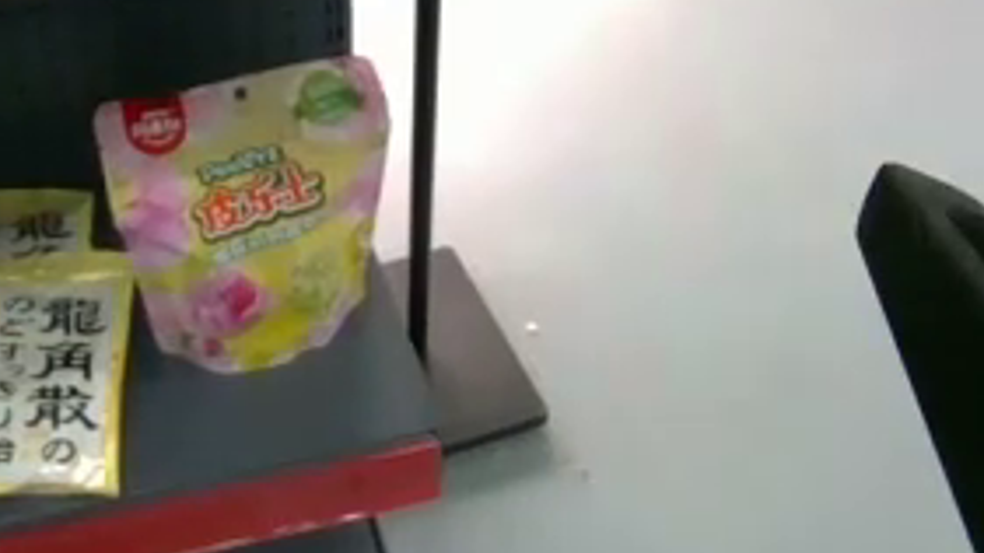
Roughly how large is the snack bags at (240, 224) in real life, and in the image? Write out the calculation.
True size: about 15.6 cm
Edge pixels: (128, 248), (378, 195)
Size in pixels = sqrt((378 - 128)^2 + (248 - 195)^2) = 256 px
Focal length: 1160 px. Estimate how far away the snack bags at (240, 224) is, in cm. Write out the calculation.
Distance from the camera = focal length * true size / size in pixels = 1160 * 15.6 / 256 = 70.7 cm
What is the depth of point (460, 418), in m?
1.289
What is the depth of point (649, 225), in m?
1.517
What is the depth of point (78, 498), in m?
0.686
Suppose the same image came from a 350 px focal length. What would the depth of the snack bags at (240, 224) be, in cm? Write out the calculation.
Distance from the camera = focal length * true size / size in pixels = 350 * 15.6 / 256 = 21.3 cm
